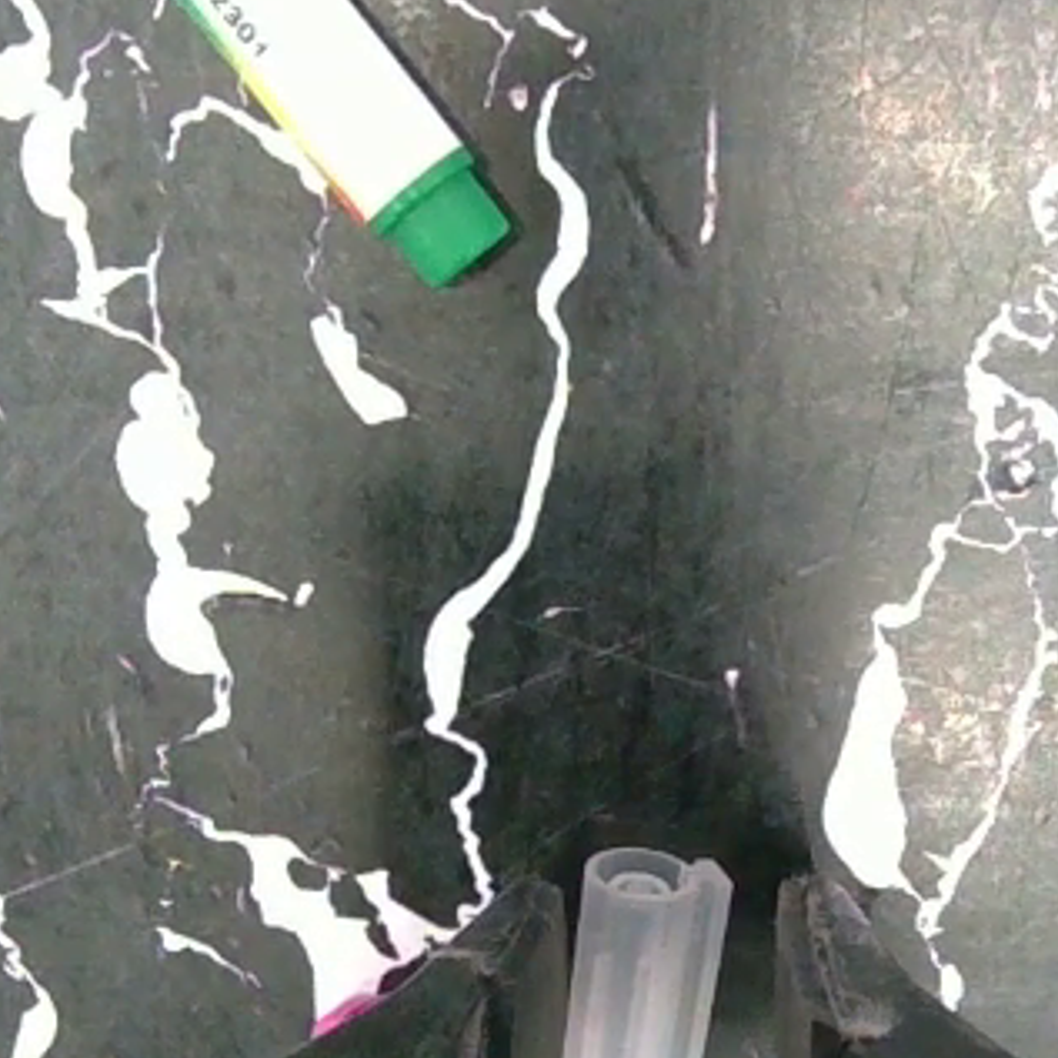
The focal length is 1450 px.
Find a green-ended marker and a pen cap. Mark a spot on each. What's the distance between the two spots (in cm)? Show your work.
Green-ended marker: pixel (308, 55), depth ≈ 11.4 cm
Pen cap: pixel (652, 896), depth ≈ 14.5 cm
Offset across the image ≈ 7.5 cm
Depth offset = 14.5 − 11.4 = 3.1 cm
Total distance = √(offset across the image² + depth offset²) = √(7.5² + 3.1²) = 8.1 cm
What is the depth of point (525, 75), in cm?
12.3
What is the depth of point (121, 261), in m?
0.126
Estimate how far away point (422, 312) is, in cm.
12.9
